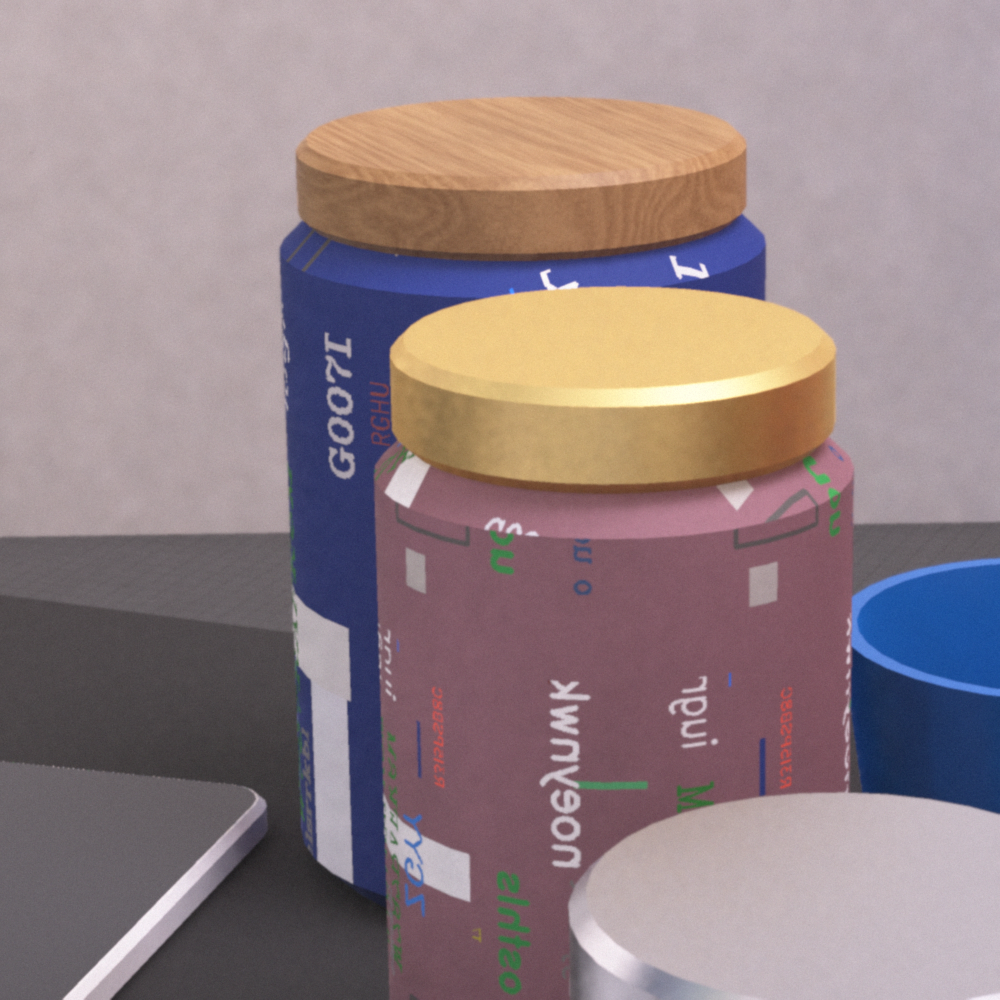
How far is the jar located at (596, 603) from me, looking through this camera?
45.5 centimetres, roughly.
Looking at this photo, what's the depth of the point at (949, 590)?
It's roughly 56.3 centimetres from the lens.
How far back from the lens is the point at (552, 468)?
45.3 centimetres.
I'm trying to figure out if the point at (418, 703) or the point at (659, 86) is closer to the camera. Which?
That's the point at (418, 703).
